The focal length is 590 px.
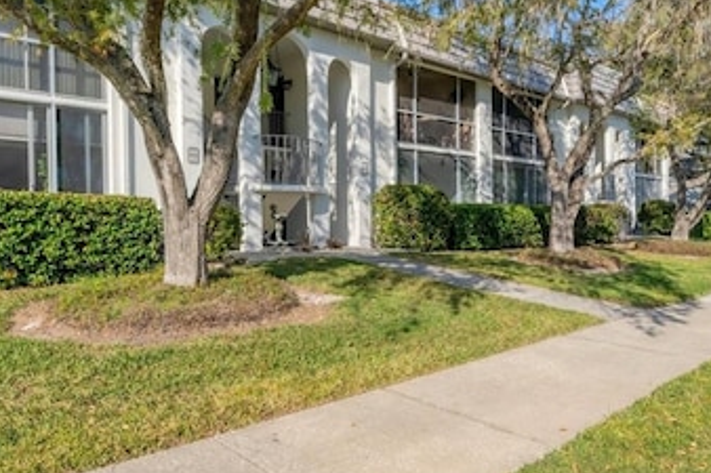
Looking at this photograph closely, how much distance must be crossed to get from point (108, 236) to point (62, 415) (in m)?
5.75

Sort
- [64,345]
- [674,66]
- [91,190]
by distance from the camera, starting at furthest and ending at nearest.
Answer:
1. [674,66]
2. [91,190]
3. [64,345]

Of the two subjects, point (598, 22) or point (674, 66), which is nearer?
point (598, 22)

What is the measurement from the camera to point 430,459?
3.63 meters

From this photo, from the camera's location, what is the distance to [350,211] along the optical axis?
16388mm

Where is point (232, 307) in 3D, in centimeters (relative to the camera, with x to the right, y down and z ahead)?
(-148, 85, 695)

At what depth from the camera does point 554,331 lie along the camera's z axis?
7384 mm

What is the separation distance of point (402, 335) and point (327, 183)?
9.58m

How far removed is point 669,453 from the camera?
153 inches

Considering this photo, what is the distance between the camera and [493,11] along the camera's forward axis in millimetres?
11137

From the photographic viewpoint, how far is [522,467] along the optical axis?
11.7 ft

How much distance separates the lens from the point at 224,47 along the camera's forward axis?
7.76m

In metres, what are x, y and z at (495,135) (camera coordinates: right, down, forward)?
(4.98, -3.64, 21.82)

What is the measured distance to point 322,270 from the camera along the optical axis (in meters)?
10.9

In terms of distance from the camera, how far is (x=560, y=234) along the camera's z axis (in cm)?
1467

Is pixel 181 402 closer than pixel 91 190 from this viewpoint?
Yes

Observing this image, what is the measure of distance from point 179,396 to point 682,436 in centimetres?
359

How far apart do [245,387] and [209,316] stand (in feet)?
6.89

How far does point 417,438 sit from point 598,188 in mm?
24968

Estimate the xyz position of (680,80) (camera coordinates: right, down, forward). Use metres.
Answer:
(7.77, -3.74, 14.85)

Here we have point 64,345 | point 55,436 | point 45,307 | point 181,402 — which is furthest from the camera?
point 45,307

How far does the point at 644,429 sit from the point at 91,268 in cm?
797

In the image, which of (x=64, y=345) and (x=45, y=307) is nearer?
(x=64, y=345)
